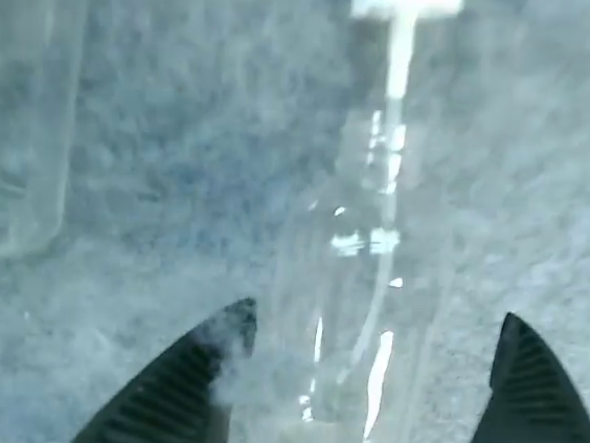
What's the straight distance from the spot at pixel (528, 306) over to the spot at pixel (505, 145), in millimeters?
51mm.

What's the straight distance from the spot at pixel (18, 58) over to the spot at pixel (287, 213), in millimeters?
77mm.

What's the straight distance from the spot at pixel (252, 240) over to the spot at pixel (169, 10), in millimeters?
62mm.

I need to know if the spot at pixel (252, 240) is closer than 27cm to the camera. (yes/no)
Yes.

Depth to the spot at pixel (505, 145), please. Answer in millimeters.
121mm.

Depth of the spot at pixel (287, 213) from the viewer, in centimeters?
13cm.

